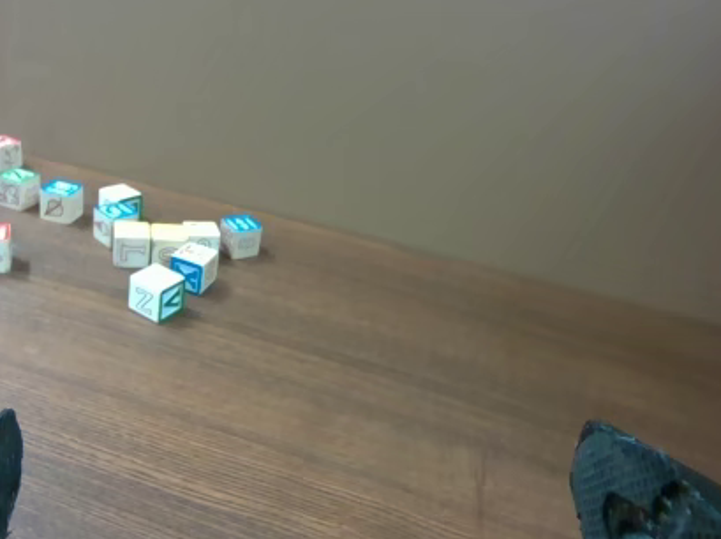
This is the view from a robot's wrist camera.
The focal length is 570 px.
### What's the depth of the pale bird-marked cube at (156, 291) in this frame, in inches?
Depth: 16.5 inches.

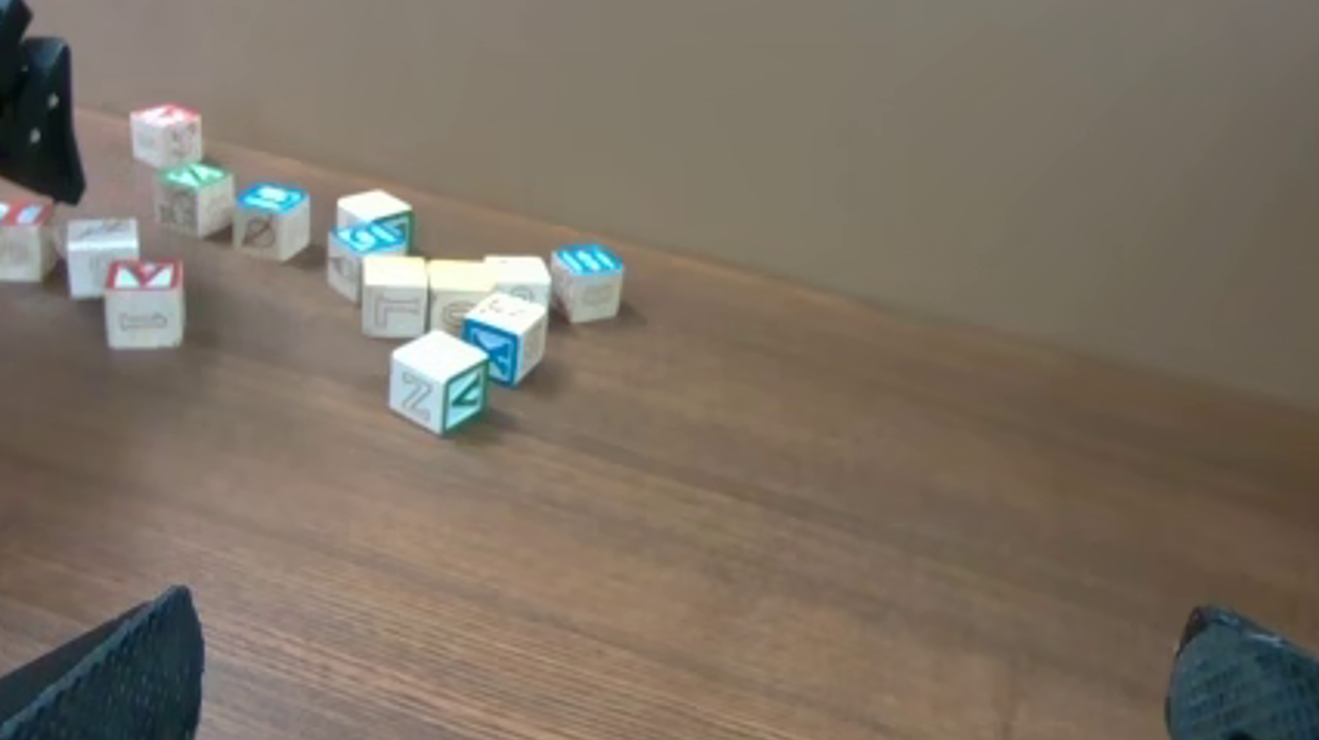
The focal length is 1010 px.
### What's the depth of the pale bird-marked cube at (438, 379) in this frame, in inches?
Depth: 16.5 inches.

